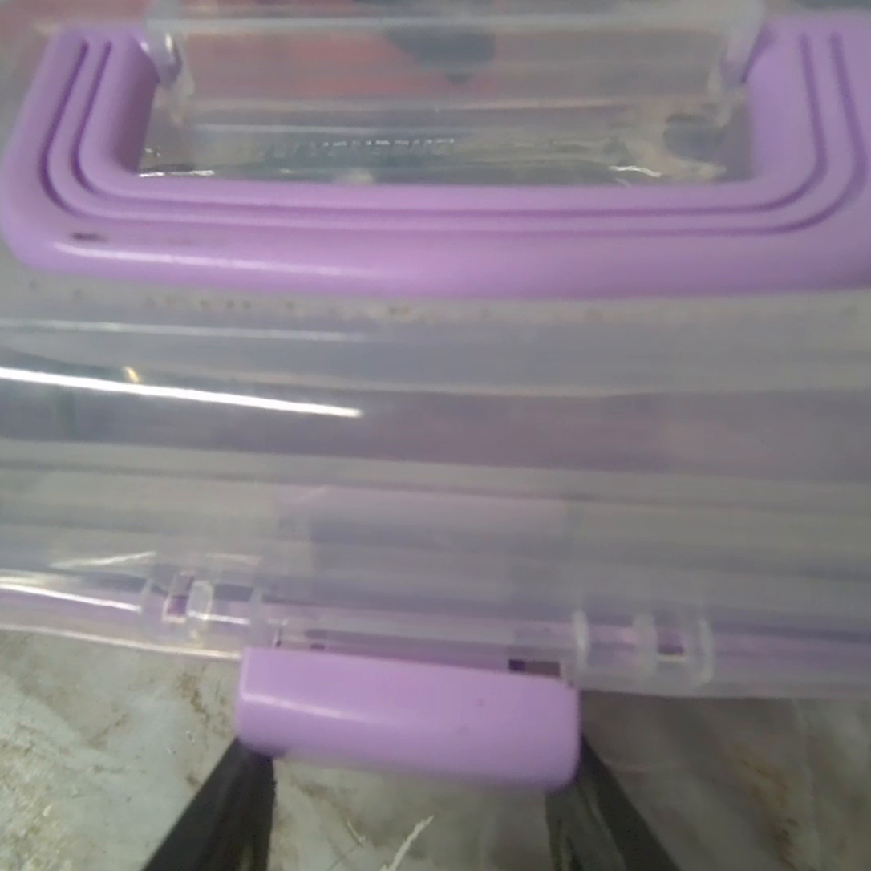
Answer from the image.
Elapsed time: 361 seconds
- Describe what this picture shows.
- A close-up of a clear plastic container with a purple handle and a purple latch, resting on a grey marbled surface, with dark gripper fingers at the bottom edge.
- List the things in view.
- Clear plastic container, purple handle, purple latch, gripper fingers, marbled surface
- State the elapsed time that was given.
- The elapsed time is 361 seconds.
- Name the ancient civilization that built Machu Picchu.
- Machu Picchu was built by the Inca civilization.
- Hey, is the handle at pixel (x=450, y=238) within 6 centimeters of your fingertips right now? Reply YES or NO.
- NO
